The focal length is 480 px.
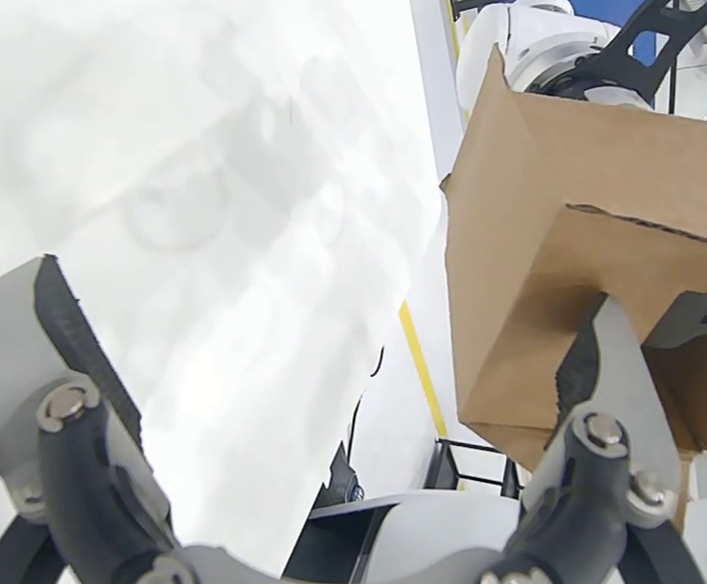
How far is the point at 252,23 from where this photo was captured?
0.329 meters

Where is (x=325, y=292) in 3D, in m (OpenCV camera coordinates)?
(-0.027, 0.000, 0.448)

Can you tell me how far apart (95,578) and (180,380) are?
23.4 cm

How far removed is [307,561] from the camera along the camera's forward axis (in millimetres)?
735

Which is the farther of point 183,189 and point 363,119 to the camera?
point 363,119

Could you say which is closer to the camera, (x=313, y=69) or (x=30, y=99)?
(x=30, y=99)

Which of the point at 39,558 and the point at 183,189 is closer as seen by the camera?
the point at 39,558

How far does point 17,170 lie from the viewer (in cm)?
19.6

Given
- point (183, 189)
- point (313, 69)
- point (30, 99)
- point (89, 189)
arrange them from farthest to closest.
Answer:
point (313, 69), point (183, 189), point (89, 189), point (30, 99)

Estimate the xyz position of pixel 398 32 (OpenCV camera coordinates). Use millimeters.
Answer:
(56, -319, 575)

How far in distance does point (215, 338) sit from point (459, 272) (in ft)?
0.638

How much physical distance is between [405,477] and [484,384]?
7.395ft

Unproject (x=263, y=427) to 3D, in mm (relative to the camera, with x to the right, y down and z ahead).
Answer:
(-69, 103, 368)

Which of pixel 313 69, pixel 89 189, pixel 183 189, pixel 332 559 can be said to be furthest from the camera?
pixel 332 559

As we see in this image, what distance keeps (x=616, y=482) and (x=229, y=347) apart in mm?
280

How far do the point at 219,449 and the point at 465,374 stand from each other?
22.6 cm

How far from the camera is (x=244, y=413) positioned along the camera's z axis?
346mm

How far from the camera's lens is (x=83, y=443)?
0.076 m

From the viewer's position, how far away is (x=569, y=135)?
135mm

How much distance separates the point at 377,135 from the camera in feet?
1.747

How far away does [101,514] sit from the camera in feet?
0.228

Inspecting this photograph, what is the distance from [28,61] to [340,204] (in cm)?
29.7

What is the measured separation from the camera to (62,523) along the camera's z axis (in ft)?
0.224
